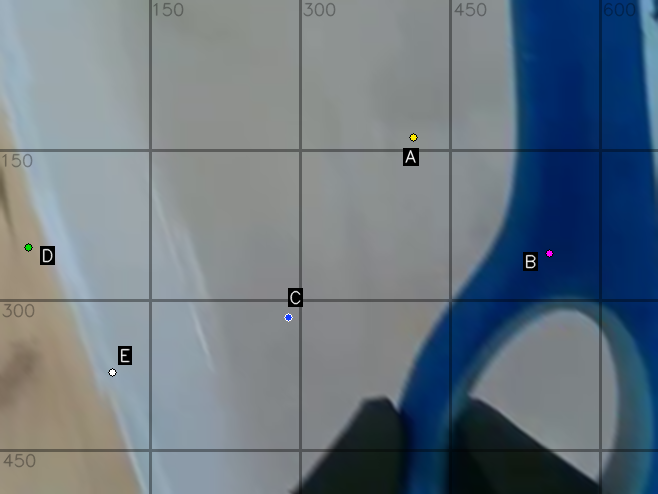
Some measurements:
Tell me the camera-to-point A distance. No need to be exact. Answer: roughly 17 cm
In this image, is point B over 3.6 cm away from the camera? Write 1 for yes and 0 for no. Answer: 1
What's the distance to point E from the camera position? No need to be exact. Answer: roughly 20 cm
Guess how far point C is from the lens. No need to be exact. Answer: roughly 18 cm
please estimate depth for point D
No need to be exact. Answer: roughly 20 cm
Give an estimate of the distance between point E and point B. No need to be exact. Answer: roughly 14 cm
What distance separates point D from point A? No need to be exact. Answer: roughly 11 cm
